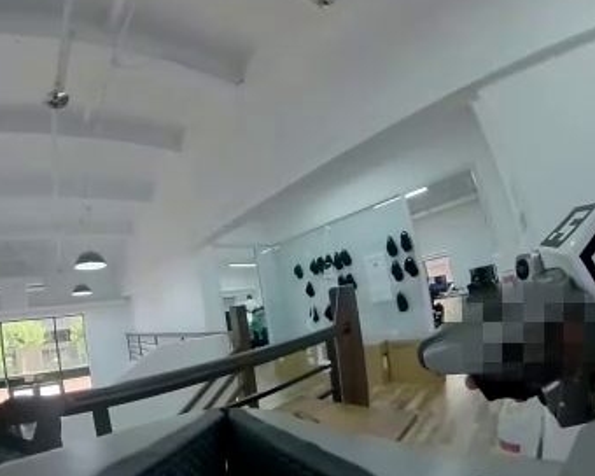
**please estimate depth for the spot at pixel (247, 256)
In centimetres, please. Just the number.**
520.5

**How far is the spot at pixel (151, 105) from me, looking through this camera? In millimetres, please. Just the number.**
2703

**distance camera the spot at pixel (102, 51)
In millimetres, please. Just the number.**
1670

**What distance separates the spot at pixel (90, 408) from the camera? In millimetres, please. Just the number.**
589

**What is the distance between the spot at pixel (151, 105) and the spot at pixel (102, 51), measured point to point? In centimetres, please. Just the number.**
104.0

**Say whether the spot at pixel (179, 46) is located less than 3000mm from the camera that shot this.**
yes

